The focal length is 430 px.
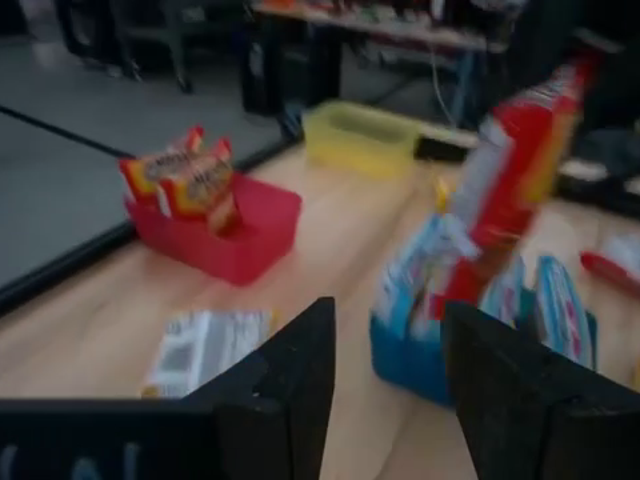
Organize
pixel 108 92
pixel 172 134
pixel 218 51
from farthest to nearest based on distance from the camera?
pixel 218 51 → pixel 108 92 → pixel 172 134

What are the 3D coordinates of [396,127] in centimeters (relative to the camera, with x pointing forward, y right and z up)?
(77.0, 13.9, 20.2)

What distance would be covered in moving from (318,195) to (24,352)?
405mm

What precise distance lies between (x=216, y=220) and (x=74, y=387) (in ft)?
0.735

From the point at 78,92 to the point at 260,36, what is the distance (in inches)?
57.28

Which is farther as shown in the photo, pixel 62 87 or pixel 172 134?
pixel 62 87

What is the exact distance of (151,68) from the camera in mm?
3955

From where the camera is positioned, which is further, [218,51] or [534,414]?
[218,51]

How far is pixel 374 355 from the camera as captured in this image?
0.379 meters

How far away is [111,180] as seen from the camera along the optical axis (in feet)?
7.790

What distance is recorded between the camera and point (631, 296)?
1.677 feet

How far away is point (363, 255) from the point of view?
1.808ft

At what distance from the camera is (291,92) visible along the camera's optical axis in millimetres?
3248

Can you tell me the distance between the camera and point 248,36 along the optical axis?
3254mm

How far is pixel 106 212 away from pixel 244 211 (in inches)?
70.95

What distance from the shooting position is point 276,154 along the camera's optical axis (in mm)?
768

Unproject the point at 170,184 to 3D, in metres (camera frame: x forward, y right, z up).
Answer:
(0.454, -0.152, 0.056)

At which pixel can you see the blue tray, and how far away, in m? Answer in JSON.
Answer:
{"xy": [410, 363], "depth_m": 0.351}
